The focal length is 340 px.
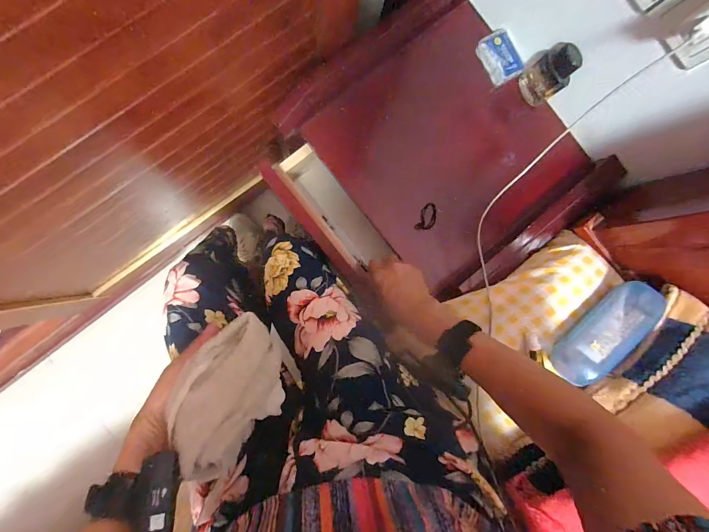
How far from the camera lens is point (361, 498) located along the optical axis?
0.308 metres

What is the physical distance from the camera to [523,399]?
374 mm

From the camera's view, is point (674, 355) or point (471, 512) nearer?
point (471, 512)

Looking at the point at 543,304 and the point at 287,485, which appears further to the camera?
the point at 543,304

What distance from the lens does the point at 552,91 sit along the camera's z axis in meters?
0.543

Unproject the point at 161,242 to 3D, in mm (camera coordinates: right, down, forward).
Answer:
(-460, -56, 787)

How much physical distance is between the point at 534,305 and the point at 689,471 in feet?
0.714

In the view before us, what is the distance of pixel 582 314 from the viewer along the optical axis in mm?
473

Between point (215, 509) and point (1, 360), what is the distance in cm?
87.3

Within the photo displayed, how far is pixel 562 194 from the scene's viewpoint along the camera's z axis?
1.858 feet

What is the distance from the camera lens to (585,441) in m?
0.319

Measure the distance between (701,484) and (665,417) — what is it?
0.061m

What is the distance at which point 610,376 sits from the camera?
44.4 centimetres

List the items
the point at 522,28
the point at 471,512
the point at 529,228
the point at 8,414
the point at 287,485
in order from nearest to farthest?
the point at 471,512
the point at 287,485
the point at 529,228
the point at 522,28
the point at 8,414

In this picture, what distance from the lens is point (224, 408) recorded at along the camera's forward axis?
0.322 meters

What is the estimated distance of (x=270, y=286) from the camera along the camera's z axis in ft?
1.596

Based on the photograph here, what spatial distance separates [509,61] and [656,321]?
449 millimetres

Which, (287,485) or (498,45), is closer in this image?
(287,485)

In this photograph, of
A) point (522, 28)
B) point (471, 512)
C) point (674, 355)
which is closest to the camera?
point (471, 512)

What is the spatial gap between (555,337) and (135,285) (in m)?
0.928

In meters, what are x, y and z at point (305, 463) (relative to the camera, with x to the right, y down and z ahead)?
(-0.055, 0.215, 0.374)

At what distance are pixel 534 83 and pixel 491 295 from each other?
0.361 metres

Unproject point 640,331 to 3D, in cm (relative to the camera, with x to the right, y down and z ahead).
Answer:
(36.7, 8.4, 44.8)
